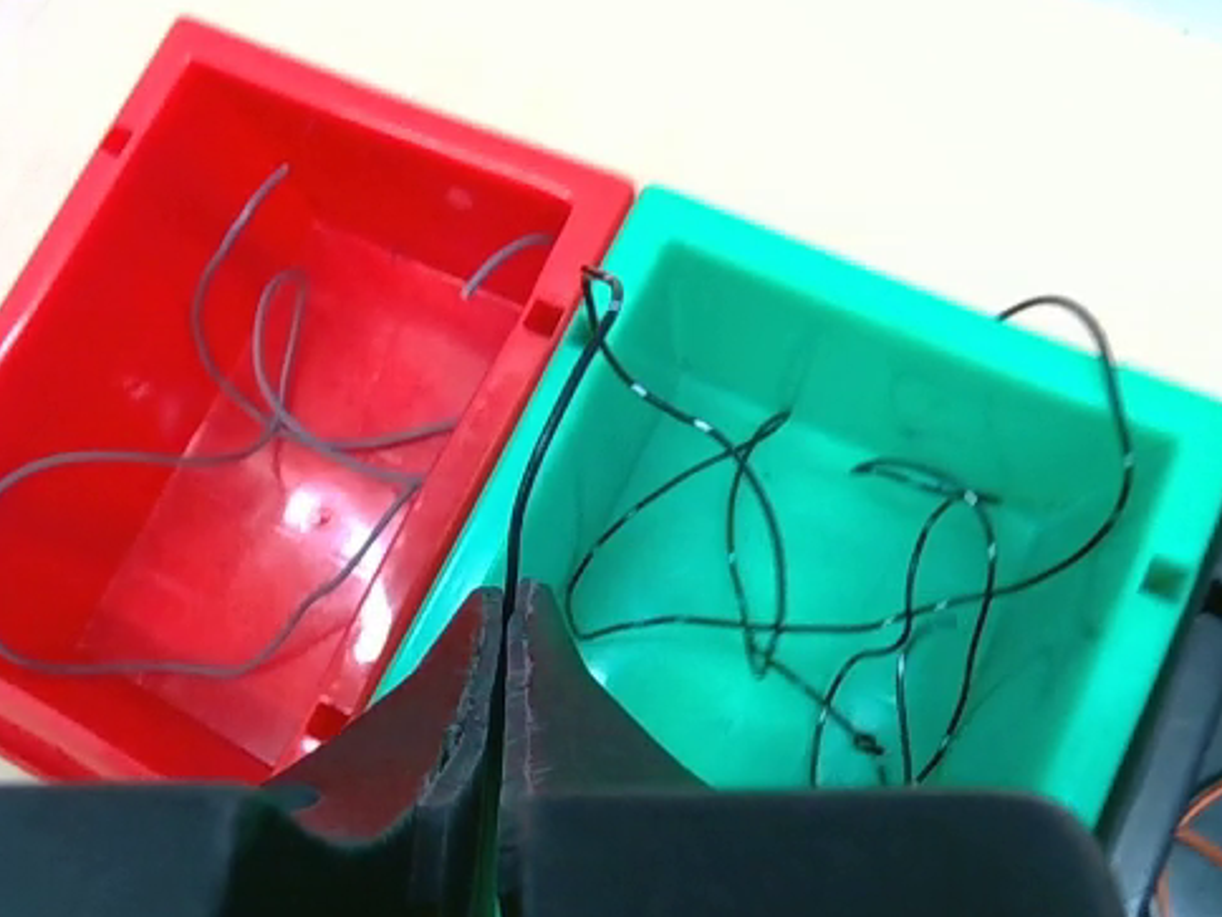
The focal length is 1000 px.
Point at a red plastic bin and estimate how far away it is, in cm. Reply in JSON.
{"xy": [102, 562], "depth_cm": 27.5}
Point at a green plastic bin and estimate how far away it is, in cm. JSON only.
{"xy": [748, 322], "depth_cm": 21.6}
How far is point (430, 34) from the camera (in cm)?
31.4
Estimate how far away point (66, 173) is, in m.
0.32
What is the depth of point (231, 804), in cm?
3.4
